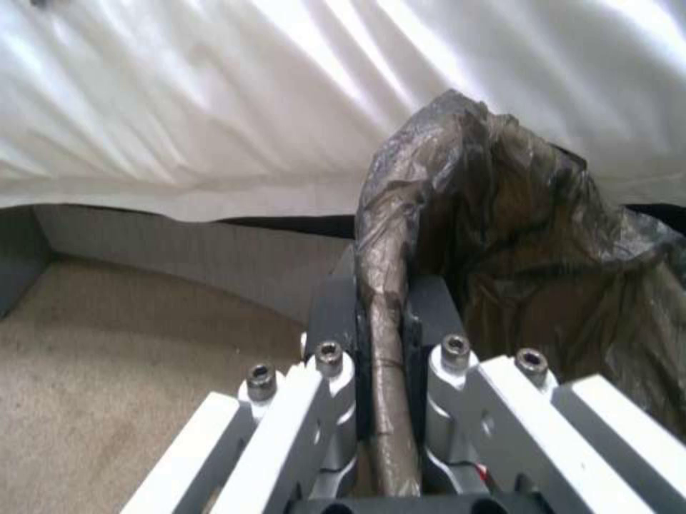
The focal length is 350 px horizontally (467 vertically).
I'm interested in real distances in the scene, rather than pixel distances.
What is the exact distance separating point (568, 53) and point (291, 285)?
17.37 inches

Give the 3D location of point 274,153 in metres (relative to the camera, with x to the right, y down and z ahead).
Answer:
(-0.065, -0.077, 0.335)

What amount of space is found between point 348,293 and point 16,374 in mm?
678

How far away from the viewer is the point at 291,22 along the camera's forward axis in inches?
11.04

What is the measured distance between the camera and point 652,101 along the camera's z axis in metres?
0.27

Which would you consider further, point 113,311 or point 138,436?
point 113,311

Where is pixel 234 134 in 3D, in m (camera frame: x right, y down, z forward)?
(-0.102, -0.089, 0.330)

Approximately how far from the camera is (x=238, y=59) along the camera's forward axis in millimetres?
299

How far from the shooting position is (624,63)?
0.27m

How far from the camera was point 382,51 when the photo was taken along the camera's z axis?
0.942 feet

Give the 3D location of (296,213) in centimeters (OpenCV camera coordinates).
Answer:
(-4.9, -3.7, 37.1)

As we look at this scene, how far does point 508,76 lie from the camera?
288 millimetres

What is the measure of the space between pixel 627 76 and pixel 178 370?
62.4 centimetres

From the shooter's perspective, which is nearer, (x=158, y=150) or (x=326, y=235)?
(x=158, y=150)

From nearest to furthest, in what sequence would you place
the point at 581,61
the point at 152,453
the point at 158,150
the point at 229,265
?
the point at 581,61 → the point at 158,150 → the point at 152,453 → the point at 229,265

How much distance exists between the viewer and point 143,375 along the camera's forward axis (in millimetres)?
554

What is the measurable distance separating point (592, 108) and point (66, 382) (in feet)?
2.39

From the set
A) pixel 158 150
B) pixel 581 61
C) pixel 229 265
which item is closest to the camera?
pixel 581 61

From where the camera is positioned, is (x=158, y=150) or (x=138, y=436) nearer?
(x=158, y=150)

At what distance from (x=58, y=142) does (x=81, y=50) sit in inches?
3.66

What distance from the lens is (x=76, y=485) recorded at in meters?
0.45

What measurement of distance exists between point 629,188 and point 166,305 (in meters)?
0.68

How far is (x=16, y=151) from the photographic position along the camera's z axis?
1.215 feet
